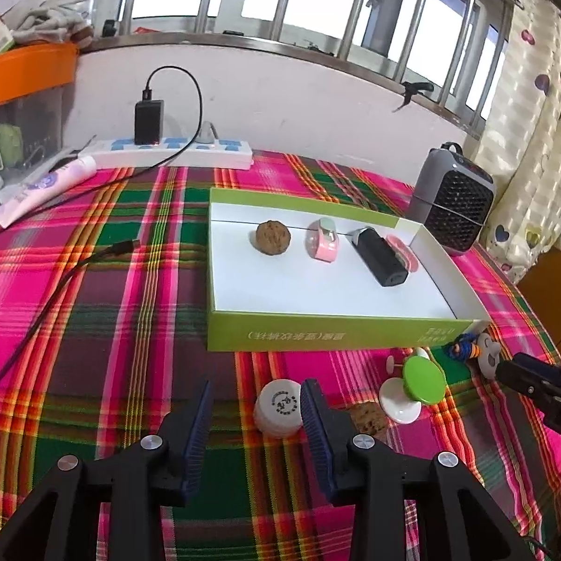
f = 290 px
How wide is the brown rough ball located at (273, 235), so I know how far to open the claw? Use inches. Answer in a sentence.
For the brown rough ball located at (273, 235), the width is 1.1 inches.
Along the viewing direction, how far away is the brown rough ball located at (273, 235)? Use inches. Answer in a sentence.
The distance between the lens and the brown rough ball located at (273, 235) is 8.8 inches.
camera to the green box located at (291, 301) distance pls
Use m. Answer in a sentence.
Along the camera's viewing axis, the green box located at (291, 301) is 0.206 meters out.
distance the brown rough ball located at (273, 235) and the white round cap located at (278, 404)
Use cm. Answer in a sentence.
As the crow flies, the brown rough ball located at (273, 235) to the white round cap located at (278, 404) is 13.9 centimeters.
